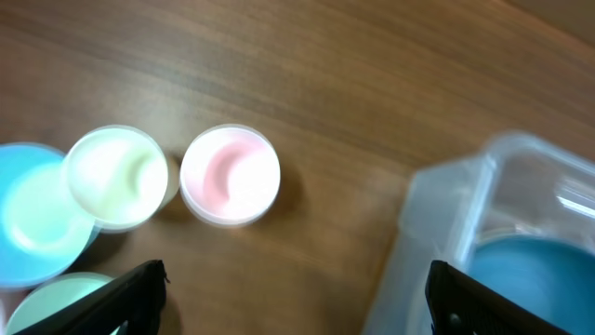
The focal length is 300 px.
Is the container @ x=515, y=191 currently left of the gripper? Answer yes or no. no
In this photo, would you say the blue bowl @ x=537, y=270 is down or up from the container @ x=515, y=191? down
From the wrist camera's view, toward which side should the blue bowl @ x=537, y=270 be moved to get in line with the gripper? left
